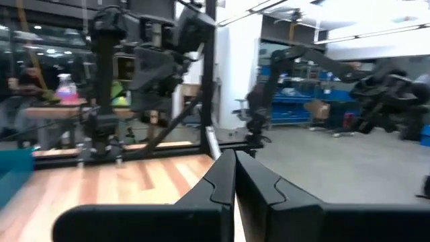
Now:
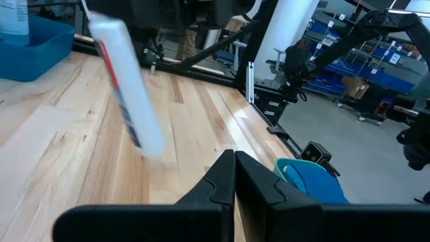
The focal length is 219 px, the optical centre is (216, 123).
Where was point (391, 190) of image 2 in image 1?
[390, 194]
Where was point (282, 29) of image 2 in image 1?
[236, 81]
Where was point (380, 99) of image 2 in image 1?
[343, 113]
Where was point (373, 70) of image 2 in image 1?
[326, 90]
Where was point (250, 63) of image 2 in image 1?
[208, 127]
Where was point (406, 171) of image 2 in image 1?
[396, 170]
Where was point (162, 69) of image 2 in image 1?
[129, 159]
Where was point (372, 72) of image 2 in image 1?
[326, 92]
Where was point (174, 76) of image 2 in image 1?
[141, 162]
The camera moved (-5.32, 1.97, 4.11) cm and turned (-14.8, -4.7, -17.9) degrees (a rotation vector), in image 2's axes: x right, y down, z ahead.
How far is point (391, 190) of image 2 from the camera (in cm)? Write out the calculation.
In image 1: (390, 194)
Lens distortion: small
Corrected for the turn = (390, 194) rotated by (14.8, 4.7, 17.9) degrees = (383, 190)
Shift in x = 383 - 391 = -8 px, too small to triangulate
Depth by eye ≈ 230.6 cm
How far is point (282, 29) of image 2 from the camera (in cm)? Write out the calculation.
In image 1: (236, 81)
Lens distortion: small
Corrected for the turn = (236, 81) rotated by (14.8, 4.7, 17.9) degrees = (279, 30)
Shift in x = 279 - 282 = -3 px, too small to triangulate
Depth by eye ≈ 443.5 cm
